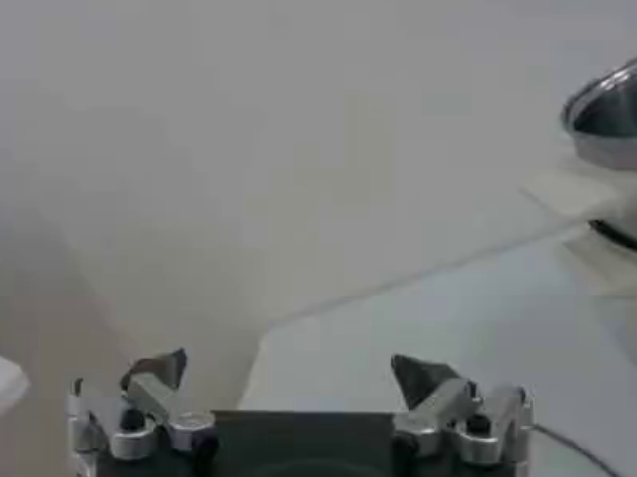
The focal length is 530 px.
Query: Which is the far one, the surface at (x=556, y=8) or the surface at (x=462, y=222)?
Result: the surface at (x=462, y=222)
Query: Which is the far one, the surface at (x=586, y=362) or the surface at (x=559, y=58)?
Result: the surface at (x=559, y=58)
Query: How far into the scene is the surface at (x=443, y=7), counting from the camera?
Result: 62.8cm
